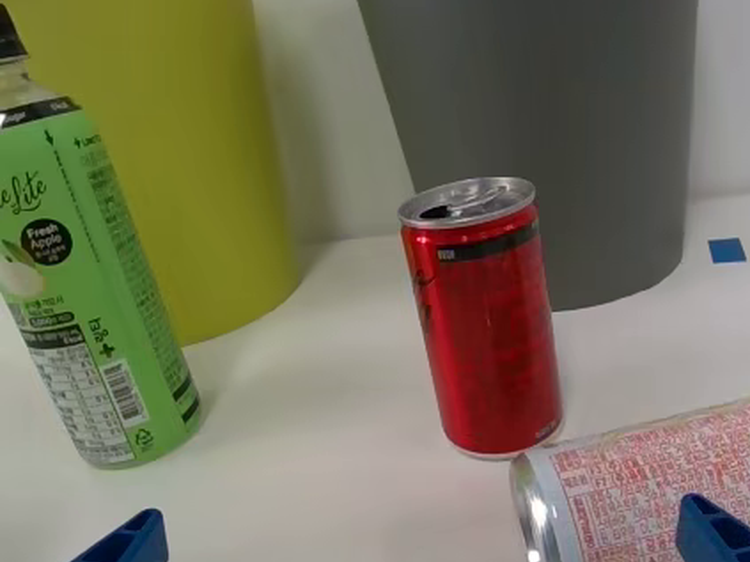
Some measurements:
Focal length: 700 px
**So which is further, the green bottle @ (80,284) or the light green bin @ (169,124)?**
light green bin

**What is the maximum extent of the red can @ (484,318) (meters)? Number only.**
0.11

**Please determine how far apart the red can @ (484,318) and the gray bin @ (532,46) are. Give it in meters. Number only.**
0.15

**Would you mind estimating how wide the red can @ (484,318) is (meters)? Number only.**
0.05

